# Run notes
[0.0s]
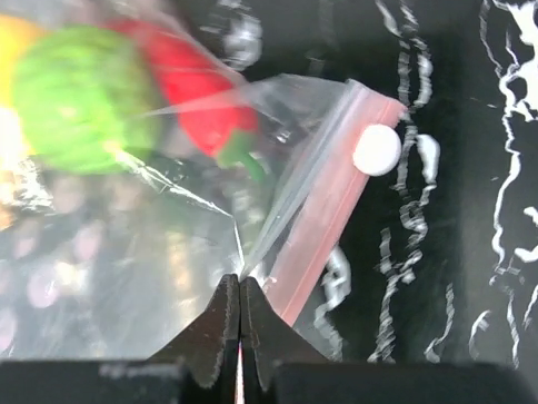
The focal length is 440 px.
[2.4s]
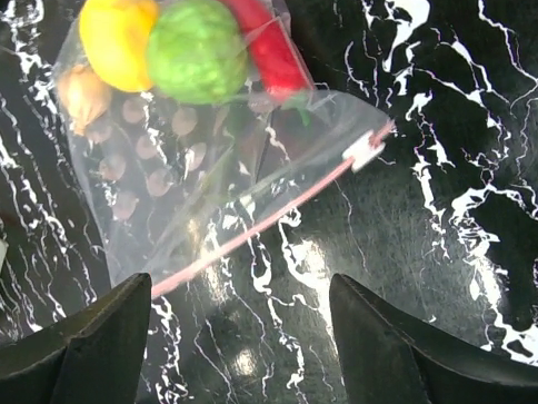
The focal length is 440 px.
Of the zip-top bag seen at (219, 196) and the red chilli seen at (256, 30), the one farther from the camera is the zip-top bag.
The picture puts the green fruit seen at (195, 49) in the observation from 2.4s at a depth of 0.294 m.
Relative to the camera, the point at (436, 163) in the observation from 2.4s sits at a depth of 0.320 m.
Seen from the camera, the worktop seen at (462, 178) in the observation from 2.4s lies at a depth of 0.315 m.
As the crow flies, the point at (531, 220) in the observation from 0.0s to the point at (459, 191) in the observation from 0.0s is 0.040 m.
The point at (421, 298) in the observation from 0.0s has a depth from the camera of 0.259 m.
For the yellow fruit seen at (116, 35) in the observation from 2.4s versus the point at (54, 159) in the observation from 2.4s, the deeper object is the point at (54, 159) in the observation from 2.4s.
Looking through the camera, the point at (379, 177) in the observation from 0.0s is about 0.256 m away.
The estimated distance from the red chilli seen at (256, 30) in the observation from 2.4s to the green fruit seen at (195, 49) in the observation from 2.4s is 0.044 m.
